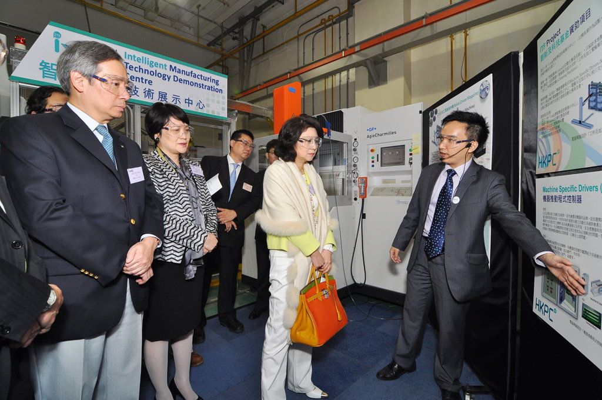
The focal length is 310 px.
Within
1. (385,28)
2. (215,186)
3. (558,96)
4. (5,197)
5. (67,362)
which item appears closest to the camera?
(5,197)

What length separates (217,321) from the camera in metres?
2.89

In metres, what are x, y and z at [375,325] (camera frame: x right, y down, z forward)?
(0.68, 1.14, 2.84)

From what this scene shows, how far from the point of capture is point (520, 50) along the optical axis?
346cm

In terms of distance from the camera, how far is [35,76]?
223cm

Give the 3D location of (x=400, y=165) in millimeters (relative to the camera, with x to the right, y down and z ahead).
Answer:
(1008, -356, 3174)

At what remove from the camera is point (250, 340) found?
2.53 meters

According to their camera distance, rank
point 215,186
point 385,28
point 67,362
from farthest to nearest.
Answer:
point 385,28 > point 215,186 > point 67,362

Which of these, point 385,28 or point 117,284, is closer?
point 117,284

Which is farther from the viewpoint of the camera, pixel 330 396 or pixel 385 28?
pixel 385 28

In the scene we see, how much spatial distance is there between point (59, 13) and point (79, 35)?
3.68 metres

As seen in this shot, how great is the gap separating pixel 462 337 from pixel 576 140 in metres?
1.21

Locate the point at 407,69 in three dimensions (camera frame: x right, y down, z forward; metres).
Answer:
(1.47, -1.79, 4.30)

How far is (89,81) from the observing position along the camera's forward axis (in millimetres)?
1114

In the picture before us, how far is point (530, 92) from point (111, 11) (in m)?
6.25

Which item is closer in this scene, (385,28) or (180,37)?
(385,28)

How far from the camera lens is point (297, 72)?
4730mm

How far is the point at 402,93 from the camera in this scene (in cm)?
421

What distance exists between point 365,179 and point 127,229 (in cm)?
268

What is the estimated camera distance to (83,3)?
197 inches

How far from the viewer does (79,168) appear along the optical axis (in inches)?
40.8

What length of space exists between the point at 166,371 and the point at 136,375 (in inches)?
9.6

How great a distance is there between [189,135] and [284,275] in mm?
890
